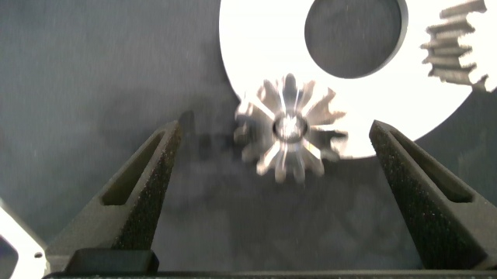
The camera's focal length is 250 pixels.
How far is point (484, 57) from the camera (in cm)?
9.9
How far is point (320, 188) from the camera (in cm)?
16.0
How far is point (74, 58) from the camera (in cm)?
14.8
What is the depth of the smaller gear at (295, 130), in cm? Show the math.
True span: about 4.5 cm
Edges: (237, 109), (333, 145)
Apparent span = sqrt((333 - 237)^2 + (145 - 109)^2) = 103 px
Distance = focal length * true span / apparent span = 250 * 4.5 / 103 = 10.9 cm
